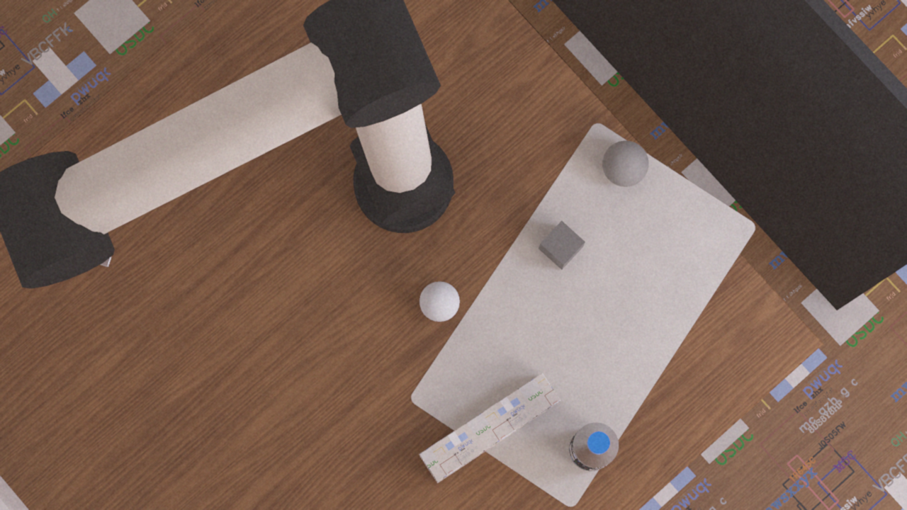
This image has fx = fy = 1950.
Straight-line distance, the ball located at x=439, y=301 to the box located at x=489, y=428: 0.6ft.
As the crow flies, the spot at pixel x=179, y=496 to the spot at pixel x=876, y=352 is 5.1ft.
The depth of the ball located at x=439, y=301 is 9.0ft.
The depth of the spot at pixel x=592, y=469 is 8.9ft.
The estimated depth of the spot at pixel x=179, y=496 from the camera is 9.0ft.
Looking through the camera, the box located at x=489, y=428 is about 8.9ft away.
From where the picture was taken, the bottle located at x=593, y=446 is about 8.6ft away.
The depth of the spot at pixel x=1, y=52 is 12.4ft.
